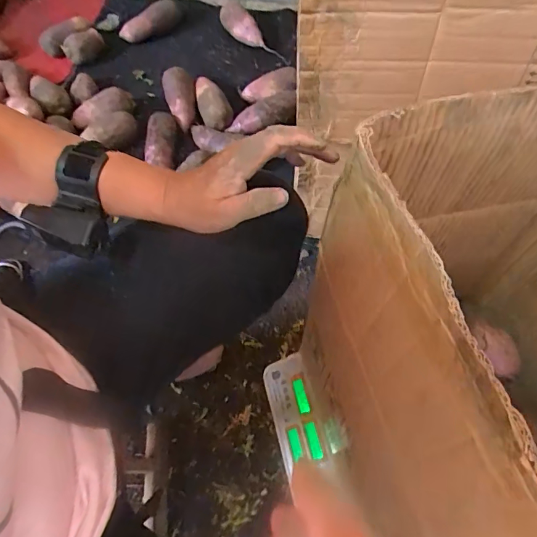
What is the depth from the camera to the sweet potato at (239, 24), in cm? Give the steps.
Opposite edges: (225, 2), (263, 47)
Real span parallel to the image plane: about 16.3 cm
Span in pixels = sqrt((263 - 225)^2 + (47 - 2)^2) = 59 px
Focal length: about 430 px
Depth = focal length * real span / span in pixels = 430 * 16.3 / 59 = 118.8 cm
